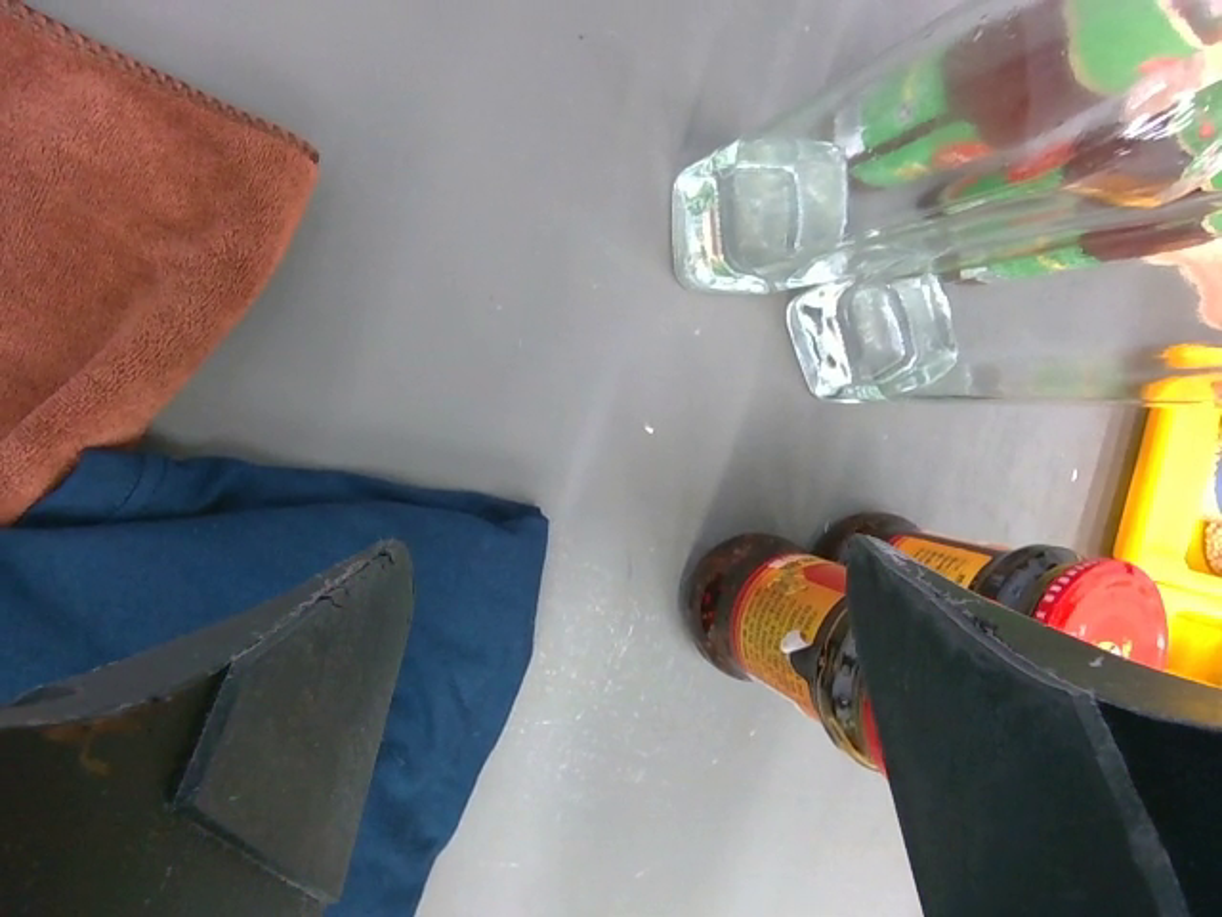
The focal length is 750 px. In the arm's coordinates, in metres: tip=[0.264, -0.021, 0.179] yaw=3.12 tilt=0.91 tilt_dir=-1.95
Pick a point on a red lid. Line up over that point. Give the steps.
Red lid: at (1104, 602)
Where the gripper would land: (468, 497)
Gap right in the picture ≈ 0.190 m
Gap up in the picture ≈ -0.034 m
Picture right, in the arm's axes = (cos(yaw), sin(yaw)) = (cos(3.12), sin(3.12)) = (-1.000, 0.022)
Picture up, in the arm's axes = (-sin(yaw), cos(yaw)) = (-0.022, -1.000)
Move = gap right × picture right + gap up × picture up = 0.190 × (-1.000, 0.022) + (-0.034) × (-0.022, -1.000) = (-0.189, 0.038) m
Target = tip + move = (0.264, -0.021) + (-0.189, 0.038) = (0.075, 0.017) m
Distance to move = √((-0.189)² + 0.038²) = 0.193 m
Lined up already (within 0.02 m)? 0.193 ≥ 0.02, so no
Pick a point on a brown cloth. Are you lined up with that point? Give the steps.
Brown cloth: at (155, 201)
Where the gripper would land: (468, 497)
Gap right in the picture ≈ -0.103 m
Gap up in the picture ≈ 0.101 m
Picture right, in the arm's axes = (cos(yaw), sin(yaw)) = (cos(3.12), sin(3.12)) = (-1.000, 0.022)
Picture up, in the arm's axes = (-sin(yaw), cos(yaw)) = (-0.022, -1.000)
Move = gap right × picture right + gap up × picture up = -0.103 × (-1.000, 0.022) + 0.101 × (-0.022, -1.000) = (0.101, -0.103) m
Target = tip + move = (0.264, -0.021) + (0.101, -0.103) = (0.365, -0.124) m
Distance to move = √(0.101² + (-0.103)²) = 0.144 m
Lined up (within 0.02 m)? 0.144 ≥ 0.02, so no
